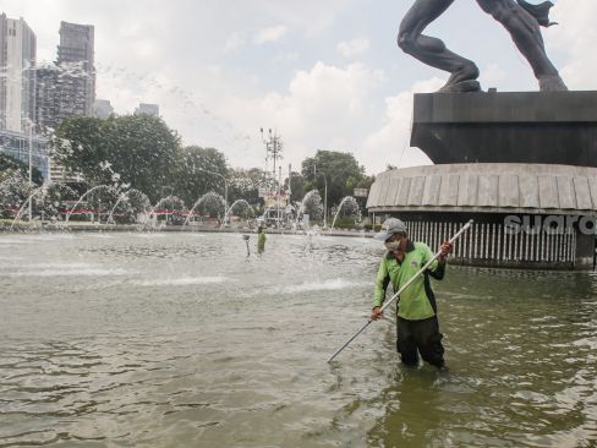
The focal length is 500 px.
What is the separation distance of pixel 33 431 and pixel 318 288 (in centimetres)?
729

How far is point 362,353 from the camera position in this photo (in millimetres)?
5652

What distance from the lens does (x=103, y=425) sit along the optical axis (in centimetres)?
367

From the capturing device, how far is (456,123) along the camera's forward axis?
1460cm

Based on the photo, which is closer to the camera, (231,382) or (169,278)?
(231,382)

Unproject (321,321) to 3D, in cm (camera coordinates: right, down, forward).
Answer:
(33, 140, 725)

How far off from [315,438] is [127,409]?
5.01 feet

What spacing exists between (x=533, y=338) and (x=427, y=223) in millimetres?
8423

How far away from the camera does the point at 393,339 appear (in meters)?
6.29

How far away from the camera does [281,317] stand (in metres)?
7.46

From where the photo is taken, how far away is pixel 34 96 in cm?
4562

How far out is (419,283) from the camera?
488cm

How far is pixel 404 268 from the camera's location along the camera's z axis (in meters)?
5.02

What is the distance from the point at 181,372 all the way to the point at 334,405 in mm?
1627

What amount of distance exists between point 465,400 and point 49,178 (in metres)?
72.4

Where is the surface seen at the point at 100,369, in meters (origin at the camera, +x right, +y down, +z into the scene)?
(-1.94, 1.43, 4.96)

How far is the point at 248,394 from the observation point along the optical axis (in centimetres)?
432

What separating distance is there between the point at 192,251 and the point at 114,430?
16753 mm

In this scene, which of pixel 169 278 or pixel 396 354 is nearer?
pixel 396 354

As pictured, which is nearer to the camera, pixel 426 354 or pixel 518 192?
pixel 426 354

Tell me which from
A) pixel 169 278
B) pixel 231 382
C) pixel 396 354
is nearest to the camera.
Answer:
pixel 231 382

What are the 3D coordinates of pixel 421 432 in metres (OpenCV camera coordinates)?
(0.89, 1.51, 3.64)

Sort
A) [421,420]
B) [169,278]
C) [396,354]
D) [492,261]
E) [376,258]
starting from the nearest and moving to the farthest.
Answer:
[421,420]
[396,354]
[169,278]
[492,261]
[376,258]
